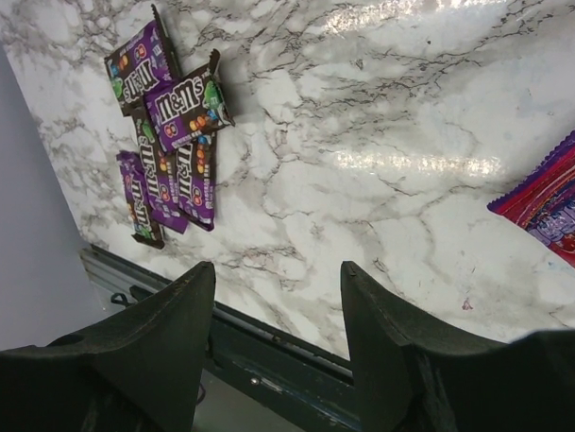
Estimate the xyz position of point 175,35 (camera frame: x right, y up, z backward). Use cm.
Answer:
(-10.1, 16.1, -33.3)

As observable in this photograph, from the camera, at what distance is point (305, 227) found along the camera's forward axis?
1.085 ft

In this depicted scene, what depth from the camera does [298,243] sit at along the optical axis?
34.5 cm

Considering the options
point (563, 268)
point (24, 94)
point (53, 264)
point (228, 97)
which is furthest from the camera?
point (53, 264)

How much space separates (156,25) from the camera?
0.330 m

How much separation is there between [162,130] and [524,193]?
1.008 feet

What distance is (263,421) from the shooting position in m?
0.545

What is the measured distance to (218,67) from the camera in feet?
1.038

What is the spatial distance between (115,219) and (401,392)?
0.589m

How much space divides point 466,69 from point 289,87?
12.6 centimetres

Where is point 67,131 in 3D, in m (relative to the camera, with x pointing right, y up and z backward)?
(-0.331, 0.126, -0.557)

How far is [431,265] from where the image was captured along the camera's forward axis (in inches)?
10.51

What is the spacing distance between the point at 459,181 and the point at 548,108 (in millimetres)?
60

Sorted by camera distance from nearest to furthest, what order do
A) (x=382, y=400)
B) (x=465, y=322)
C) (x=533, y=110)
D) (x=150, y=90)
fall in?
(x=382, y=400), (x=533, y=110), (x=465, y=322), (x=150, y=90)

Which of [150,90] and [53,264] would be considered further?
[53,264]

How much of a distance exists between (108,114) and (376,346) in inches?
18.67

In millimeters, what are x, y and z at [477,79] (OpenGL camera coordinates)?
(105, 75, -203)

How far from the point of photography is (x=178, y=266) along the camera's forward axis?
0.512 meters

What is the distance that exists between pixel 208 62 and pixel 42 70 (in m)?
0.371

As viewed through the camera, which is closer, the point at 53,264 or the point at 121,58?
the point at 121,58

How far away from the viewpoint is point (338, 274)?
329mm

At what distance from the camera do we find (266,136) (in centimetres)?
31.5

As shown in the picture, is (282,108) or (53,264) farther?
(53,264)
